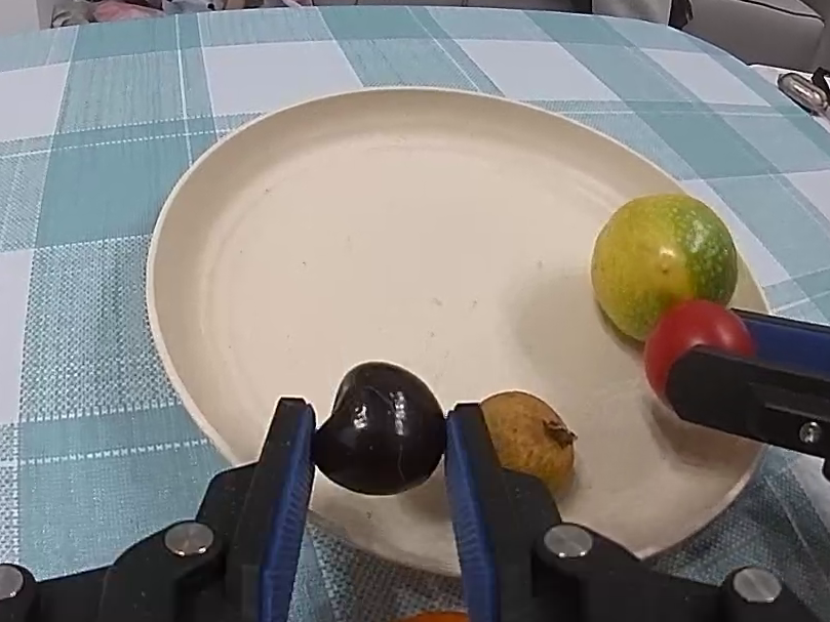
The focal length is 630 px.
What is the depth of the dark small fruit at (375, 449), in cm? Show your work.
Actual size ≈ 2.5 cm
Opposite edges: (355, 491), (414, 374)
Size in pixels = √((414 - 355)² + (491 - 374)²) = 131 px
Depth = focal length × actual size / size in pixels = 630 × 2.5 / 131 = 12.0 cm
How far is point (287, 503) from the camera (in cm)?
8.7
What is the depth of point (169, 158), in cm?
24.6
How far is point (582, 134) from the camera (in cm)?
24.2
